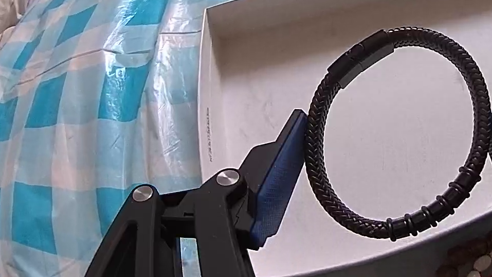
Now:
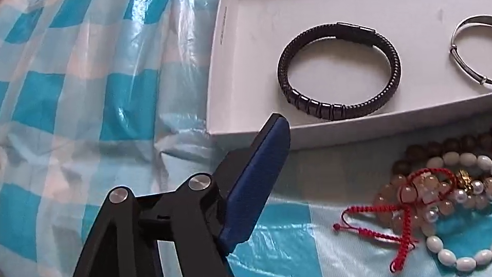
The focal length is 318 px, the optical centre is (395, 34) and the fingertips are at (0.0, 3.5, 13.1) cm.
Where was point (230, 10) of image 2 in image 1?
[213, 103]
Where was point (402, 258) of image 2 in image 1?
out of view
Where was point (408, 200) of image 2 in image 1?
out of view
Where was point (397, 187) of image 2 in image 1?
out of view
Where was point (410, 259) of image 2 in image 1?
out of view
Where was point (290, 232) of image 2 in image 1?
out of view
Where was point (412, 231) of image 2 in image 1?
out of view
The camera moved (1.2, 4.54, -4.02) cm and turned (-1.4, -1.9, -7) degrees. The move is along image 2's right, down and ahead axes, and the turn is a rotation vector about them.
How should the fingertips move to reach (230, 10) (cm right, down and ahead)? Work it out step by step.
In image 1: (213, 103)
Lens distortion: too large to triangulate
Estimated depth ≈ 21.7 cm
Right of the camera ≈ -12.5 cm
Down from the camera ≈ -1.8 cm
Offset = (right, down, depth) − fingertips = (-12.5, -1.8, 21.7) − (0.0, 3.5, 13.1) = (-12.5, -5.3, 8.6) cm
Between the fingers? no
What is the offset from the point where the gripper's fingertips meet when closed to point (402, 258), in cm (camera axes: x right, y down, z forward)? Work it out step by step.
In image 1: out of view, so can't triangulate
Estimated depth ≈ 12.2 cm
Right of the camera ≈ 0.3 cm
Down from the camera ≈ 10.6 cm
Offset = (right, down, depth) − fingertips = (0.3, 10.6, 12.2) − (0.0, 3.5, 13.1) = (0.3, 7.1, -0.9) cm
Between the fingers? no
